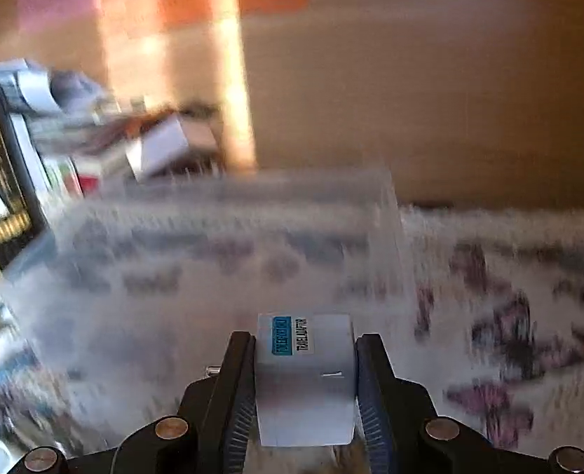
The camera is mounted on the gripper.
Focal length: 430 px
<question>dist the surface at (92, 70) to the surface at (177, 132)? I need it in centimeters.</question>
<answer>roughly 17.5 cm</answer>
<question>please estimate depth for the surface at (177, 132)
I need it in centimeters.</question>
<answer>roughly 40.1 cm</answer>
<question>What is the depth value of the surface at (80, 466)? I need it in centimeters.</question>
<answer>roughly 6.5 cm</answer>
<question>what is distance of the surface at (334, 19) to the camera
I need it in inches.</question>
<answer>roughly 14.9 in</answer>
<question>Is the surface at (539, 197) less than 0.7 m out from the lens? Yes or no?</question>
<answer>yes</answer>
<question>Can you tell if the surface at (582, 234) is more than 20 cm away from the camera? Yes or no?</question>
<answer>yes</answer>
